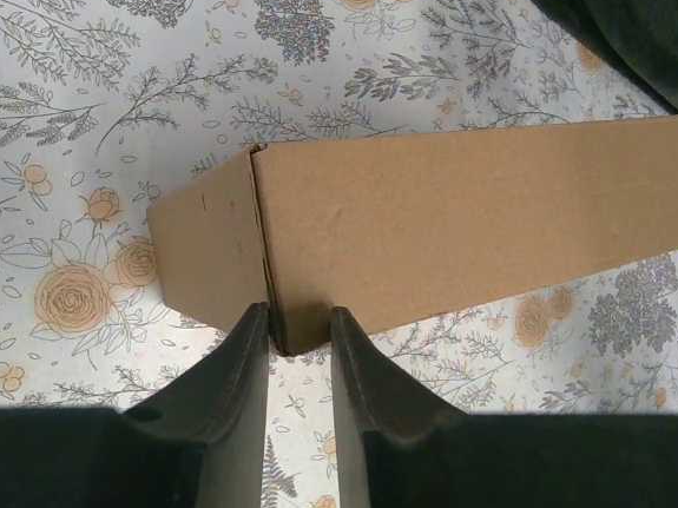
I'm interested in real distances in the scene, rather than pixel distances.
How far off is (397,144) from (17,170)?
0.22 m

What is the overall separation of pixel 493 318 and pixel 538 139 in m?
0.27

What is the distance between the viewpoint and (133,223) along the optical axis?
0.959 feet

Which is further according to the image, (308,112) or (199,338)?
(308,112)

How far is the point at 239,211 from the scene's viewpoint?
0.15 metres

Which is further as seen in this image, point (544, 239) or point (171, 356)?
point (171, 356)

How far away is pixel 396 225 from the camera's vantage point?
160mm

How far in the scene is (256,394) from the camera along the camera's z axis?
102mm

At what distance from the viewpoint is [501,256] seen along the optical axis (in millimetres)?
181

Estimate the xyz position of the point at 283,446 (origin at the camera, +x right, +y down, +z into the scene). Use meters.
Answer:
(-0.038, 0.129, 0.340)

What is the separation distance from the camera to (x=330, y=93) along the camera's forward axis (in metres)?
0.36

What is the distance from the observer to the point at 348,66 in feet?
1.19

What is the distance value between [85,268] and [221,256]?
14.2cm

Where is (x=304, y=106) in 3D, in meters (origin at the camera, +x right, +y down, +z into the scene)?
(-0.024, -0.101, 0.347)

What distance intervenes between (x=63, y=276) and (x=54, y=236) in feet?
0.07

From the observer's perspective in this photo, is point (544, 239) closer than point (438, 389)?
Yes

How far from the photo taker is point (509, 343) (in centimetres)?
44.2
